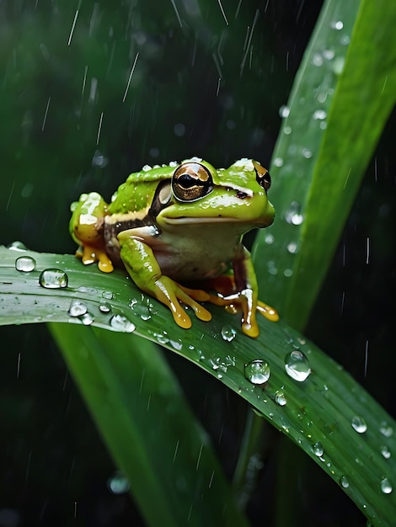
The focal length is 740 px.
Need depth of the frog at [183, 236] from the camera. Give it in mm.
146 millimeters

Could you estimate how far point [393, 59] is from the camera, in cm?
15 centimeters

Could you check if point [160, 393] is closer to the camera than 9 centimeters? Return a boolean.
False

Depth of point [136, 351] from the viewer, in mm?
161 millimeters

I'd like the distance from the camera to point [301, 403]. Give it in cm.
13 centimeters

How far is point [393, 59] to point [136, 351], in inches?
3 inches

